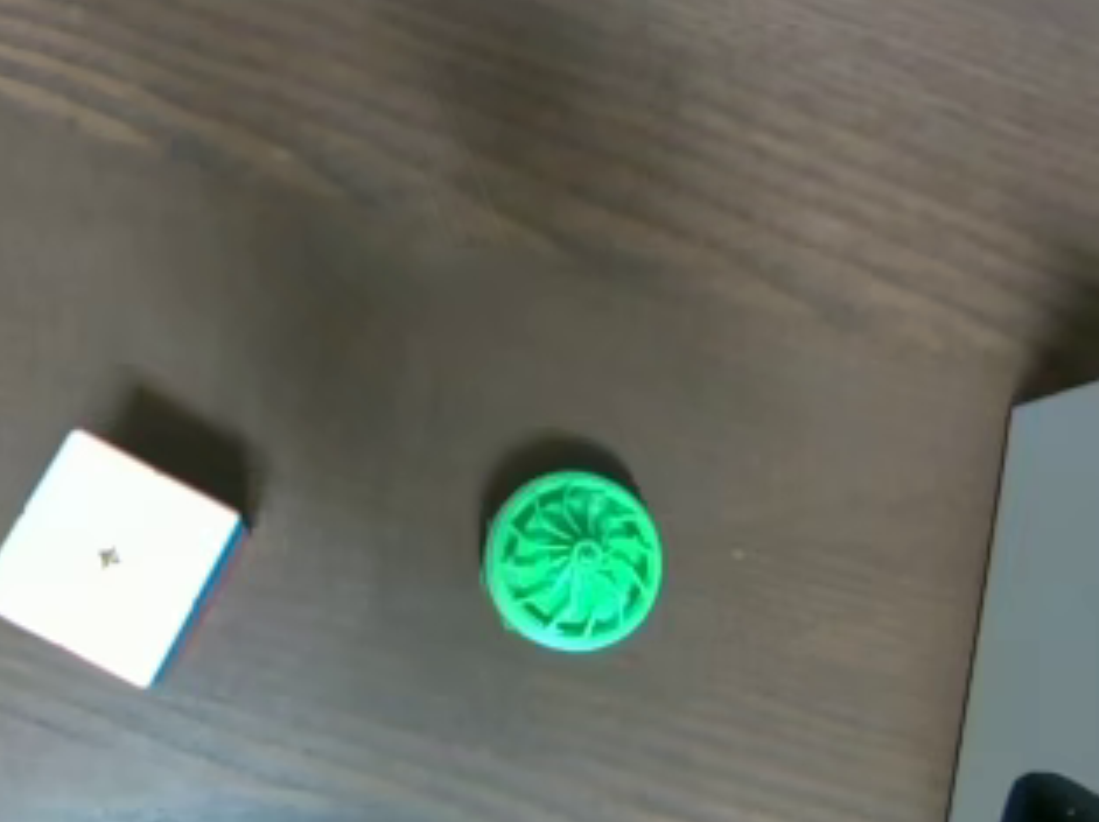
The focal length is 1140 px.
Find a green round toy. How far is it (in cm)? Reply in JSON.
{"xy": [575, 554], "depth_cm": 32.7}
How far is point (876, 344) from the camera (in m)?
0.38
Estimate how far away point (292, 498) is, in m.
0.35
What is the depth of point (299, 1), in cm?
37.7
